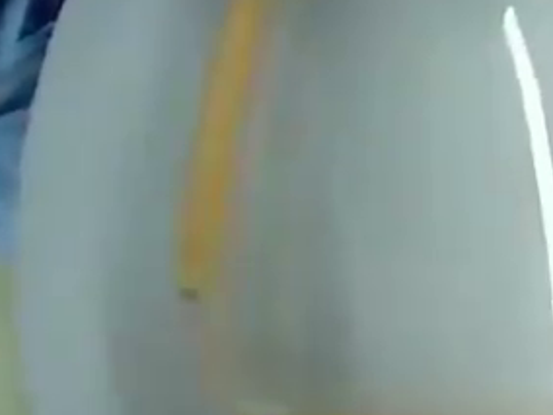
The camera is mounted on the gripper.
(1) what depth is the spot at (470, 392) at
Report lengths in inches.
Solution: Around 3.9 inches.
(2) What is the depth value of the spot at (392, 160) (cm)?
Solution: Around 12.1 centimetres.
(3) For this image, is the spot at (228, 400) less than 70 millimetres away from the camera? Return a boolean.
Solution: False
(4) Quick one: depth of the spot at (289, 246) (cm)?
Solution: Around 12.5 centimetres.
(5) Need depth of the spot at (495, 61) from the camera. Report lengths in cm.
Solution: Around 11.7 centimetres.
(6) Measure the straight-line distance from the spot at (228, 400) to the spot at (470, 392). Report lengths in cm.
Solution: Around 7.6 centimetres.
